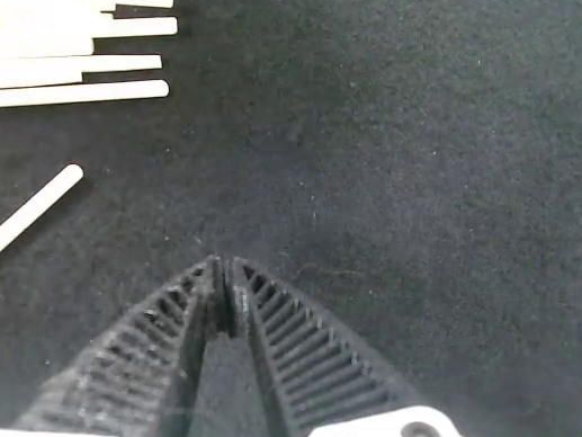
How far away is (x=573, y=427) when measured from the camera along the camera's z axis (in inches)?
6.72

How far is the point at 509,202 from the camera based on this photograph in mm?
188

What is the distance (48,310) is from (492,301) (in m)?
0.145

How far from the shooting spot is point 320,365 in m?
0.099

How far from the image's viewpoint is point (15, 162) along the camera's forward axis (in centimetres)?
16.9

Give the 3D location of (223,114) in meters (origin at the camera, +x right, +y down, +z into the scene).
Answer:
(-0.024, -0.038, 0.183)

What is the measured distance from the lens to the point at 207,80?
0.609 feet

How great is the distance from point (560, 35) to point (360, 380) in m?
0.179

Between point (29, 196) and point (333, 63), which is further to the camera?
point (333, 63)

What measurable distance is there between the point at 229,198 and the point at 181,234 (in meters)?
0.020

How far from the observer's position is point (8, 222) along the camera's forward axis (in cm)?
16.3

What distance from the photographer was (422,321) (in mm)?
173

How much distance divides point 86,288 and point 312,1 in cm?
13.6

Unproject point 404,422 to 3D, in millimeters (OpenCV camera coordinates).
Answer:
(18, 32, 82)

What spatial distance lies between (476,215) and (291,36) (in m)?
0.095

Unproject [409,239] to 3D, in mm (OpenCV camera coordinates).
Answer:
(41, 7, 180)

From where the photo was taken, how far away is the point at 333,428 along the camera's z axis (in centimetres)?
8.1

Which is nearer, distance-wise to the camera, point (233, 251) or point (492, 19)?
point (233, 251)

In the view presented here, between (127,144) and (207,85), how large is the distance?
36 mm

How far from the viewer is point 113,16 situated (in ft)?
0.606

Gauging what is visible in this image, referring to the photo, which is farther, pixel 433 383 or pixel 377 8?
pixel 377 8
